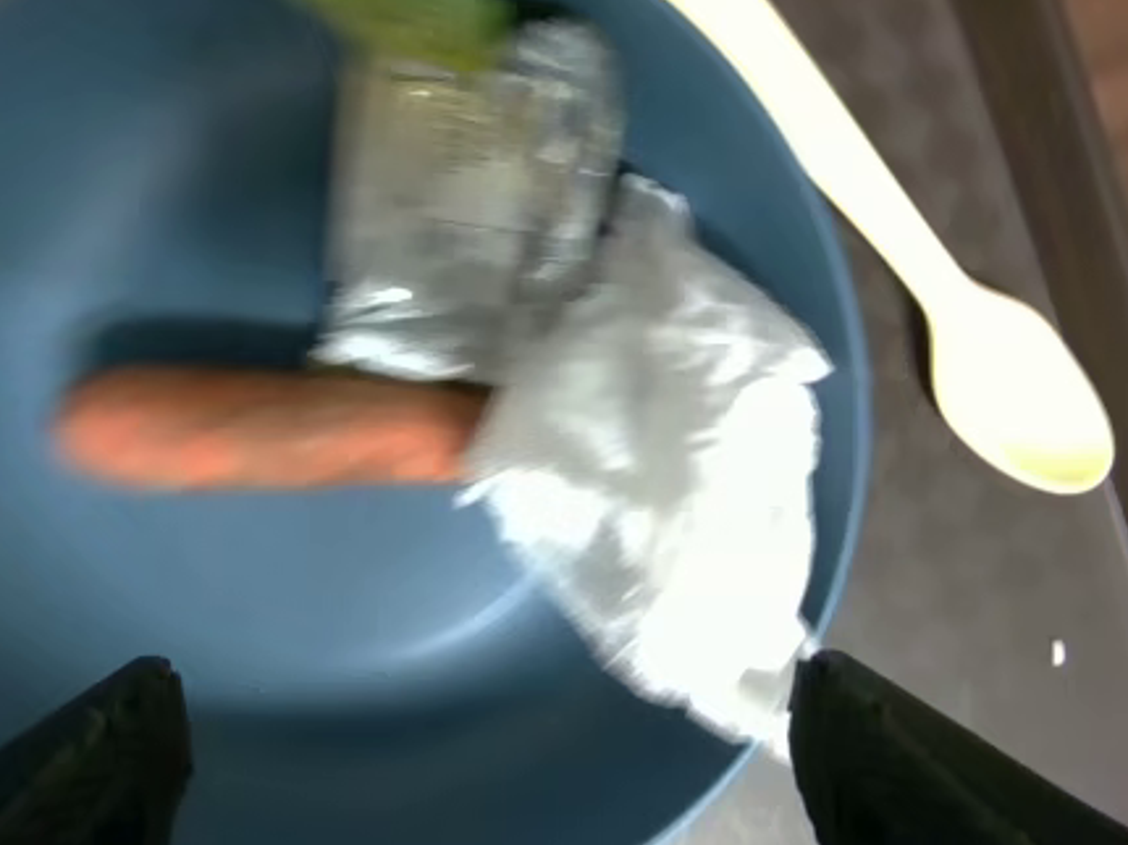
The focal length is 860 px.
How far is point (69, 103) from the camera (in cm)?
17.3
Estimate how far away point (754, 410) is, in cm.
16.4
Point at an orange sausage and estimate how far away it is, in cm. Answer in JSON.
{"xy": [163, 426], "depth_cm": 17.4}
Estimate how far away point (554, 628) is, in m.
0.207
